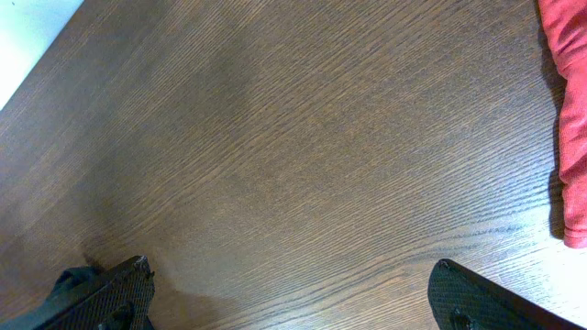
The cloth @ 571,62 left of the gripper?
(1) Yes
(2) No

2

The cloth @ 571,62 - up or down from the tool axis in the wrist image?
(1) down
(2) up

2

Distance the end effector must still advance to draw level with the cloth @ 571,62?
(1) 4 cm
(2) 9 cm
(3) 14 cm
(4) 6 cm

3

